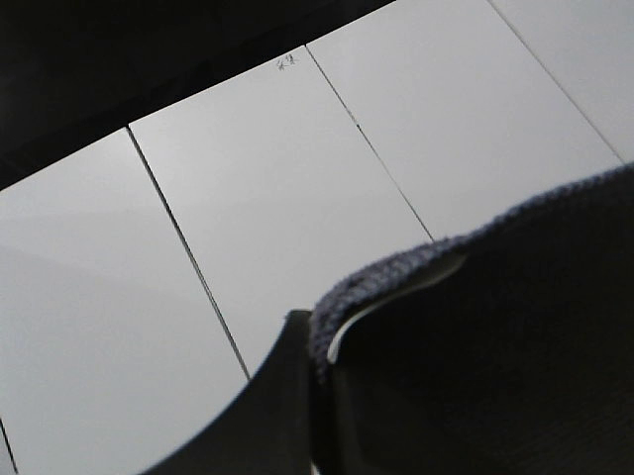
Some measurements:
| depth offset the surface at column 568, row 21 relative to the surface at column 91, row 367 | 0.260m. |
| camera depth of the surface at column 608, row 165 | 0.964m. |
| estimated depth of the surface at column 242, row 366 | 0.812m. |
